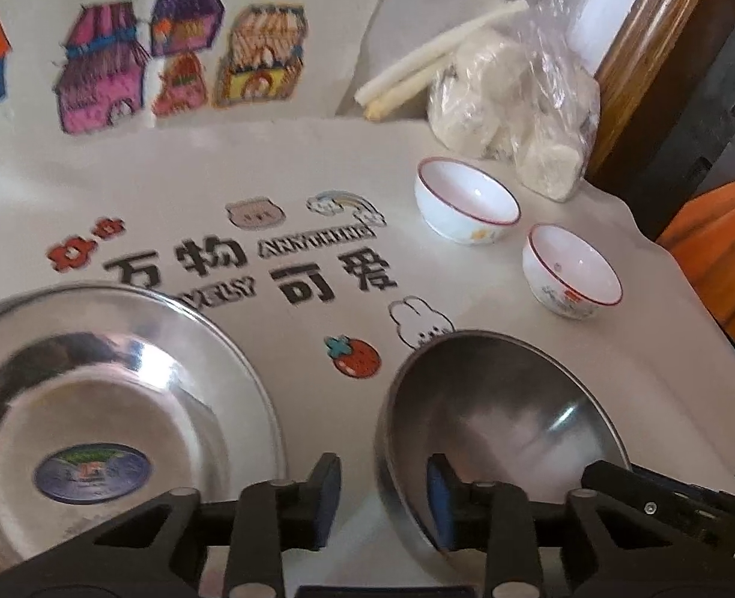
If I drew a straight line from the point at (424,311) to the steel plate @ (79,412), how long would it be?
=> 20.1 centimeters.
Is the point at (683,39) or is the steel plate @ (79,412) the farther one from the camera?
=> The point at (683,39).
Guess how far the point at (583,342) is from the lens.
=> 30.9 centimeters.
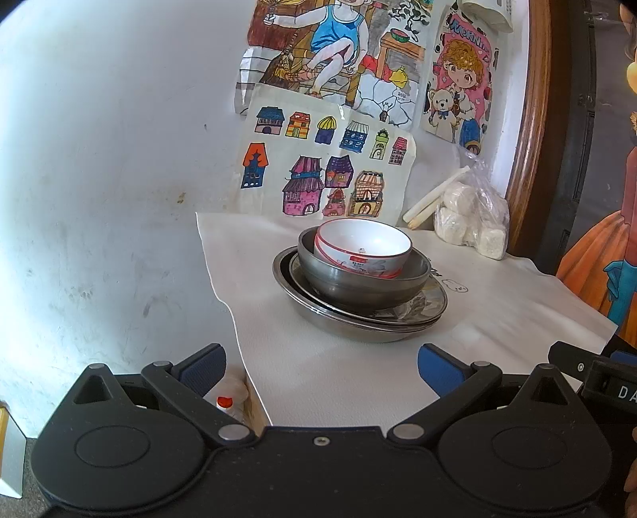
If I drew a straight line from the point at (206,201) to the white tablecloth @ (358,371), how long would it be?
=> 38.3 centimeters.
Is the point at (458,105) or is the white tablecloth @ (358,371) the farther one from the camera?
=> The point at (458,105).
Guess how far the steel bowl @ (358,285) is from the lens.
=> 23.0 centimeters.
